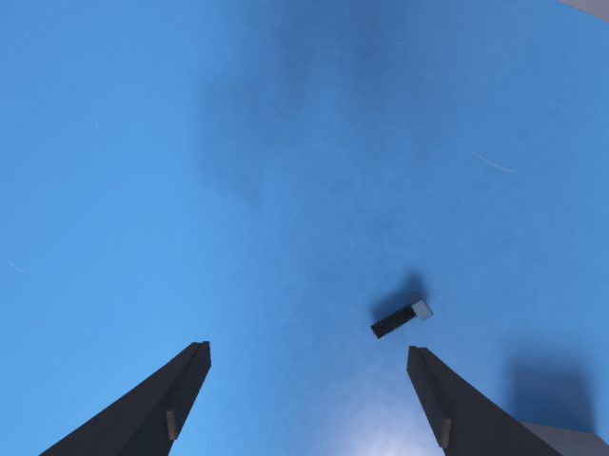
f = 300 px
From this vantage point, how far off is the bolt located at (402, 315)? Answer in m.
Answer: Approximately 0.187 meters.
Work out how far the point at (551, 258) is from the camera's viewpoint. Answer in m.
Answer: Approximately 0.179 meters.
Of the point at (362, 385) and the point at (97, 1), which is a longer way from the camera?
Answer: The point at (97, 1).
